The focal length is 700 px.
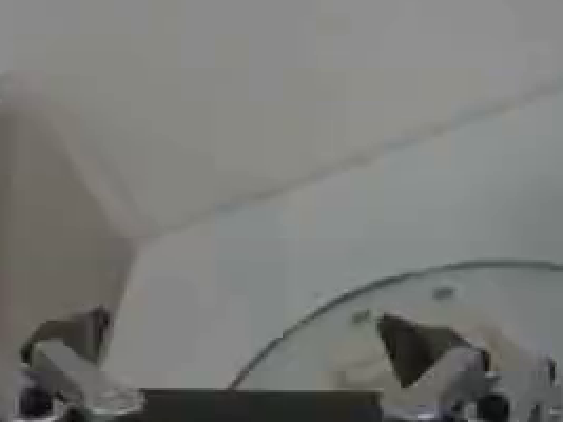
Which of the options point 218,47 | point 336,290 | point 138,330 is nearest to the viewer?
point 336,290

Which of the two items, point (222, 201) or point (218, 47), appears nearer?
point (218, 47)

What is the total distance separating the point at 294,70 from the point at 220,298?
22.7cm

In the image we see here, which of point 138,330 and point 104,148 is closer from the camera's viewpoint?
point 138,330

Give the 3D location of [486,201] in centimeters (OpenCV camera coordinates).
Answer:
(15.5, -0.9, 55.4)

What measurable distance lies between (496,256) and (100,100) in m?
0.39

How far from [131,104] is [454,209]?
318 millimetres

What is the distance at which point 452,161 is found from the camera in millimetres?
625

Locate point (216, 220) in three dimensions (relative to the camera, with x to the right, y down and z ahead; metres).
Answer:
(-0.068, 0.009, 0.711)

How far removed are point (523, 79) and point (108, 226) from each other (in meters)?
0.44

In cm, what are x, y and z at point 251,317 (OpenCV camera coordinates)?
(-2.4, 8.0, 53.9)

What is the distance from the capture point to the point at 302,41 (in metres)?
0.64

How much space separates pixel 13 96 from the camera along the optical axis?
65.9 cm

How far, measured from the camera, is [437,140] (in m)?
0.67

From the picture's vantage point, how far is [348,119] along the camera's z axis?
0.68 m

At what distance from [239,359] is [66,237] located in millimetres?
316

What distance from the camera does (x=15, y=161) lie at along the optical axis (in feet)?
2.27

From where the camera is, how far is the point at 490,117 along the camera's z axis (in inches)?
26.20

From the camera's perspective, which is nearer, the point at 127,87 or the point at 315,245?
the point at 315,245

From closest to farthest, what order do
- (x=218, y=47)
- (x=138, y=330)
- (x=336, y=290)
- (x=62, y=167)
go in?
(x=336, y=290) < (x=138, y=330) < (x=218, y=47) < (x=62, y=167)

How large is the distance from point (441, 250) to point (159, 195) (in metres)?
0.31

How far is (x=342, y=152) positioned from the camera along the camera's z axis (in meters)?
0.69

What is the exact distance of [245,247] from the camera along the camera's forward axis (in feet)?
2.10
